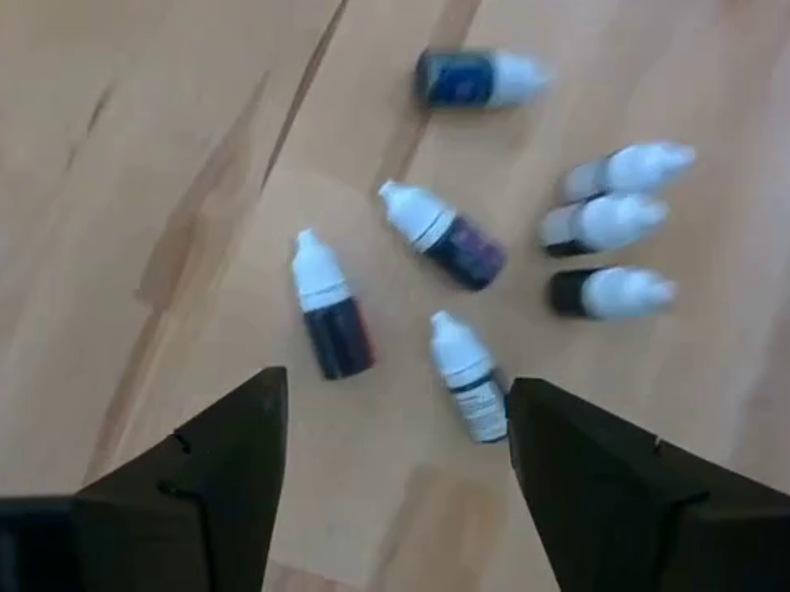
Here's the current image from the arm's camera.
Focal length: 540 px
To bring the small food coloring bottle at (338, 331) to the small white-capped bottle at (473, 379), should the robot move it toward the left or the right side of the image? Right
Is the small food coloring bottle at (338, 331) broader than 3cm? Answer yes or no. No
